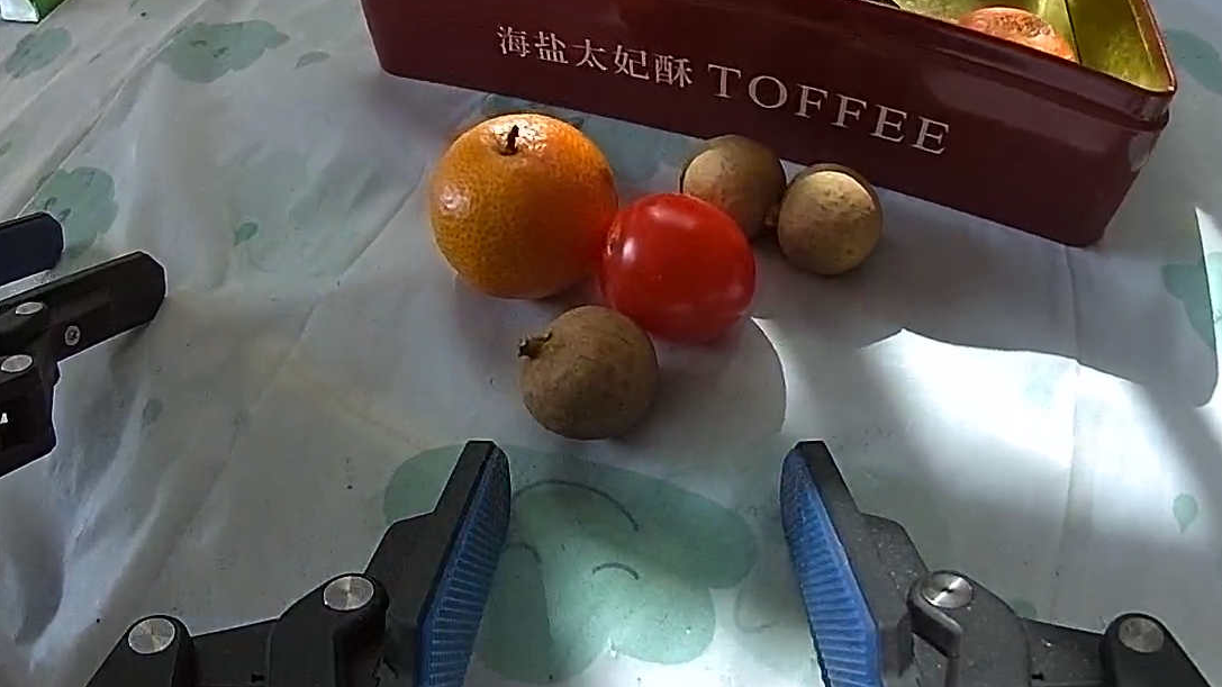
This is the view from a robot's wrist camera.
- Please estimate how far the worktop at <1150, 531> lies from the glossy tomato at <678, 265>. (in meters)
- Approx. 0.118 m
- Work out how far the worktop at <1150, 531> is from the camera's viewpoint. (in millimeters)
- Approx. 112 mm
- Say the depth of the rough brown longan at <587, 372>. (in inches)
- Approx. 4.7 in
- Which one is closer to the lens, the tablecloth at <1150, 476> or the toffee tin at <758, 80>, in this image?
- The tablecloth
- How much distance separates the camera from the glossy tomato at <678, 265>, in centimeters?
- Approx. 12.9 cm
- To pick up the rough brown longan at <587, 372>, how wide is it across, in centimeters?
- Approx. 2.5 cm
